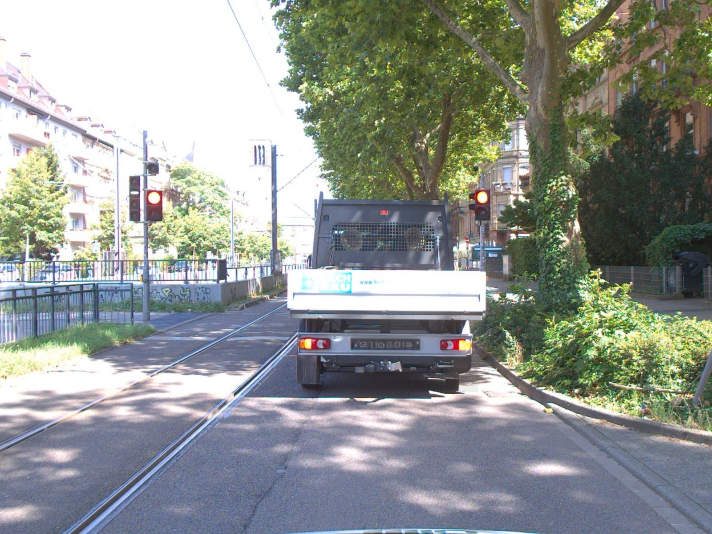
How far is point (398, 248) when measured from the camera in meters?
9.89

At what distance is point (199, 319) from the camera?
18663 millimetres

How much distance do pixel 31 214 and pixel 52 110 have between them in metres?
31.7

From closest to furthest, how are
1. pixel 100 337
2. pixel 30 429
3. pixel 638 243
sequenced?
1. pixel 30 429
2. pixel 100 337
3. pixel 638 243

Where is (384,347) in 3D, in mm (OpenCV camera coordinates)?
(321, 850, 7936)

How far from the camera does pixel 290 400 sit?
7.93 meters

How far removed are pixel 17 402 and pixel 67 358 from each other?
3075 millimetres

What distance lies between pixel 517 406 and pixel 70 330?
9.36 metres

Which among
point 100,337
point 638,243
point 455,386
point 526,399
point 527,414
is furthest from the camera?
point 638,243

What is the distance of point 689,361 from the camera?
6.94m

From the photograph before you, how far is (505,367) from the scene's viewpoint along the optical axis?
9.91m

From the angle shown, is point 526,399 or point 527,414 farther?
point 526,399

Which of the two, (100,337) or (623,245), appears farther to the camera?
(623,245)

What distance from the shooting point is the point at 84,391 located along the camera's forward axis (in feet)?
28.1

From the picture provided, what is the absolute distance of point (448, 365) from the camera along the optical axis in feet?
27.4

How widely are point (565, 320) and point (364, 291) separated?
2.83m

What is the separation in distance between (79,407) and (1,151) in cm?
6306

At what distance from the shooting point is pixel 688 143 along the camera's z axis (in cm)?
2810

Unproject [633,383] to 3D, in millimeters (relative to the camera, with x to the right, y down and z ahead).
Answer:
(2756, 1103, 7050)

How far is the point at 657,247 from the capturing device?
2354 cm

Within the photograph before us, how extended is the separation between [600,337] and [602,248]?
22.1 m

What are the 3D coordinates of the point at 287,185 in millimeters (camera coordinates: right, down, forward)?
(-3495, -3959, 36843)

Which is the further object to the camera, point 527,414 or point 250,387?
point 250,387
